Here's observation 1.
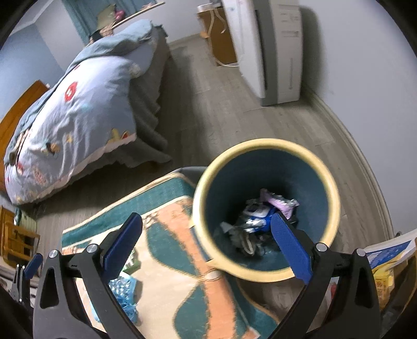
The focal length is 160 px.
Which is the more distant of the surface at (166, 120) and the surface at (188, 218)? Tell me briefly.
The surface at (166, 120) is more distant.
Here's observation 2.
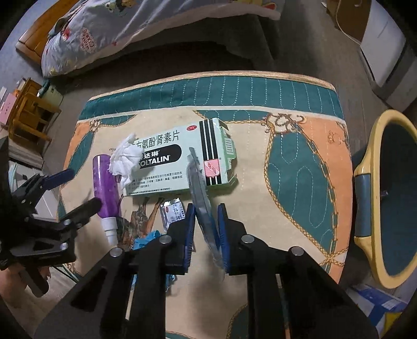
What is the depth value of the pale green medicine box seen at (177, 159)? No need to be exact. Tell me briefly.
16cm from the camera.
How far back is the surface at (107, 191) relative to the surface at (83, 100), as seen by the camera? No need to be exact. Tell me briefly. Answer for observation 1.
Estimated 41cm.
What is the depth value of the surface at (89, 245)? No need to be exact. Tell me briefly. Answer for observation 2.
19cm.
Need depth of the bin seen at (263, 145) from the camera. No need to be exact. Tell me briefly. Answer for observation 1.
I'd estimate 30cm.
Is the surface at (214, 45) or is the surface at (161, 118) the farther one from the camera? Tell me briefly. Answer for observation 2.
The surface at (214, 45) is deeper.
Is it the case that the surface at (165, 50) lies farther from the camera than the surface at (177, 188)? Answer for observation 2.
yes
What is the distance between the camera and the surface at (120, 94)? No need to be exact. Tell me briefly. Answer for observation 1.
34cm or so.
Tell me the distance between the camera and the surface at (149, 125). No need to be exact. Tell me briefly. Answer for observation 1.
Estimated at 61cm.
